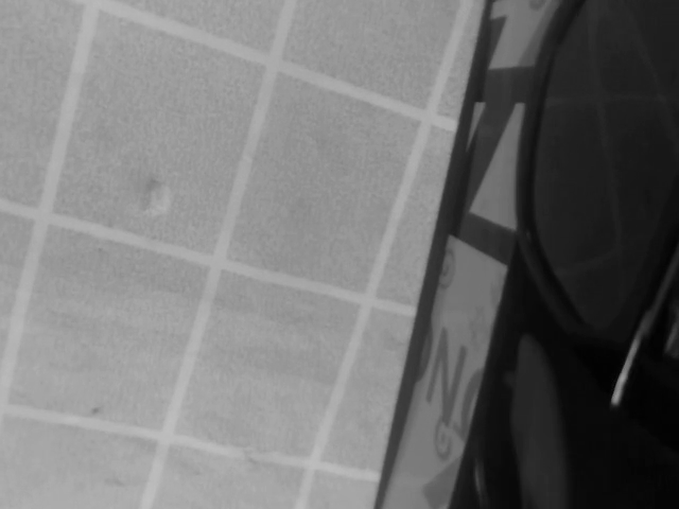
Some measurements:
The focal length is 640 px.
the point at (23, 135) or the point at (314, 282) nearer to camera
point at (23, 135)
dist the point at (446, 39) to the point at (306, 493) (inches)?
4.8
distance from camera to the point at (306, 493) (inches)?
6.9
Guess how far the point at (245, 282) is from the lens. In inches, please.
6.2
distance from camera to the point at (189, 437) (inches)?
6.4
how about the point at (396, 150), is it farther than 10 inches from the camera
Nope
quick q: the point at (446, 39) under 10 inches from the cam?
Yep
